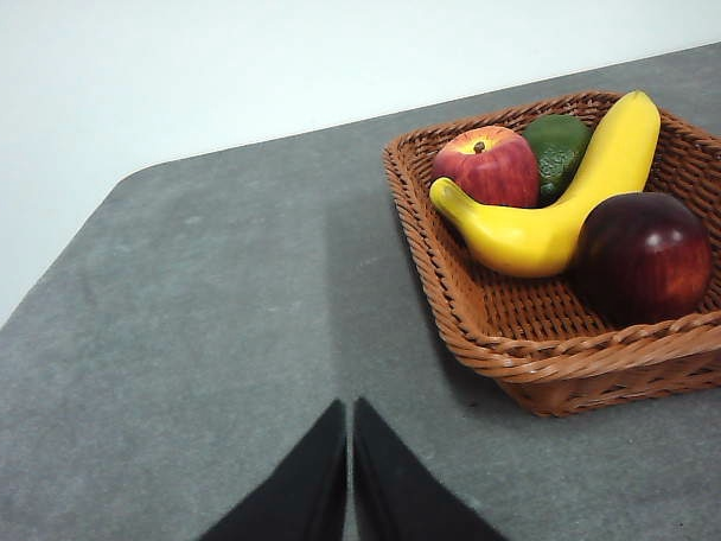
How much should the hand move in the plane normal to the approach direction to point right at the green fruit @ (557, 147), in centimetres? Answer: right by 14, up by 3
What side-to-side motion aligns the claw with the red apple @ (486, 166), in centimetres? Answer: right by 8
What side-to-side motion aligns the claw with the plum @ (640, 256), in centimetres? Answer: right by 13
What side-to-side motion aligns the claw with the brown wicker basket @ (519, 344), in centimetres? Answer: right by 6
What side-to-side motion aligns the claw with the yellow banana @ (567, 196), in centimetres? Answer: right by 13
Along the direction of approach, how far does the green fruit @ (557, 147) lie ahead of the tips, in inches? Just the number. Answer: 11
